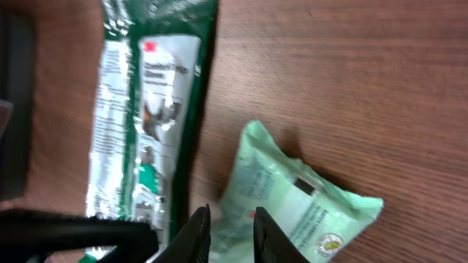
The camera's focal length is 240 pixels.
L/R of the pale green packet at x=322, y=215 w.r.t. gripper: right
